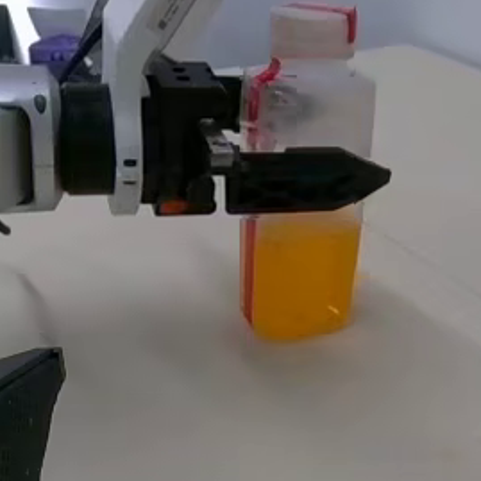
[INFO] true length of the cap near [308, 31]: 36 millimeters.
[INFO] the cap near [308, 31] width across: 21 millimeters.
